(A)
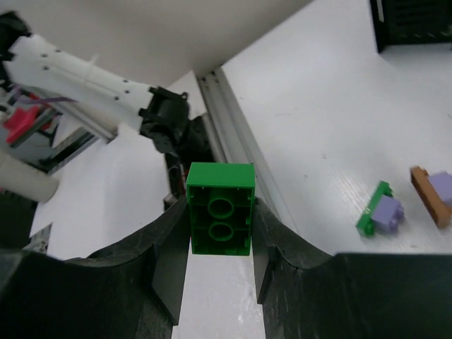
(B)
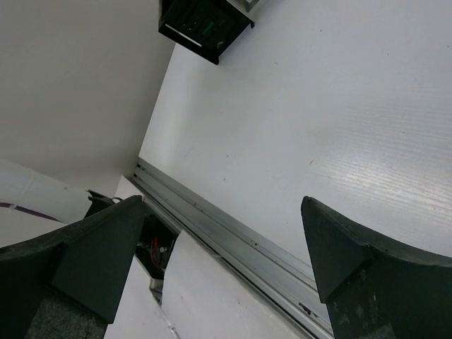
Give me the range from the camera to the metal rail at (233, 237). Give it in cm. 40.7 centimeters
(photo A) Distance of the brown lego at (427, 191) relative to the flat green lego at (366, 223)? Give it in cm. 7.0 centimeters
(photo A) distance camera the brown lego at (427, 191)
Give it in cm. 29.2 centimeters
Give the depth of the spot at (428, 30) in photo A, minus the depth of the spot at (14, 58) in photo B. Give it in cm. -22.0 centimeters
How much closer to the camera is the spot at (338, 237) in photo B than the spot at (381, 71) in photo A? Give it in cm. 34.1 centimeters
